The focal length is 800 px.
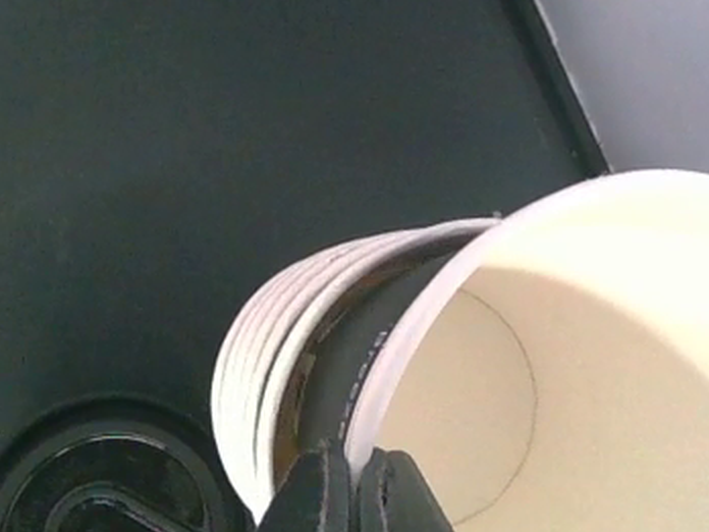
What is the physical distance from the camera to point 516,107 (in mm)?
384

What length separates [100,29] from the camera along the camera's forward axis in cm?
33.0

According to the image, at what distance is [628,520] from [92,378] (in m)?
0.230

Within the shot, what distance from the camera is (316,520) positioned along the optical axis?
2.91 inches

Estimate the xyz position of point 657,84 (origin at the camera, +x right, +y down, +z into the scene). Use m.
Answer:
(0.143, -0.086, 0.376)

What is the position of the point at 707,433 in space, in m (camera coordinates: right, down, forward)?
(0.062, 0.029, 0.143)

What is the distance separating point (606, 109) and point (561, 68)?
3.4 cm

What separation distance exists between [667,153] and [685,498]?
0.280 m

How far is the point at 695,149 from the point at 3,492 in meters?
0.317

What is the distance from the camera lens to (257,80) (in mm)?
345

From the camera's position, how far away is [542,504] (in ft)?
0.559

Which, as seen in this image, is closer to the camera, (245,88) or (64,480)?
(64,480)

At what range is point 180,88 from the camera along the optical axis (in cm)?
33.6

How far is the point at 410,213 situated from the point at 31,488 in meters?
0.196

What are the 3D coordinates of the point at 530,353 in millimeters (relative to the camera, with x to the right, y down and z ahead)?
(39, 19, 180)

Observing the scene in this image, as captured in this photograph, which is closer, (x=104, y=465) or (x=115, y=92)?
(x=104, y=465)

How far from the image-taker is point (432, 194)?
36.4 centimetres

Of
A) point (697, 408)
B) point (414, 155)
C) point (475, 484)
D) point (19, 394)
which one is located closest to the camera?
point (697, 408)

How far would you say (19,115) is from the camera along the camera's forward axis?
0.319 m

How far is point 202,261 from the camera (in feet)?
1.096

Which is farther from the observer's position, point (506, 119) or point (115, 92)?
point (506, 119)

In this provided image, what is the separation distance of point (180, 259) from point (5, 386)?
0.084m

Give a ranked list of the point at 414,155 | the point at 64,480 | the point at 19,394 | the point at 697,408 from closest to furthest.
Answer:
the point at 697,408 → the point at 64,480 → the point at 19,394 → the point at 414,155
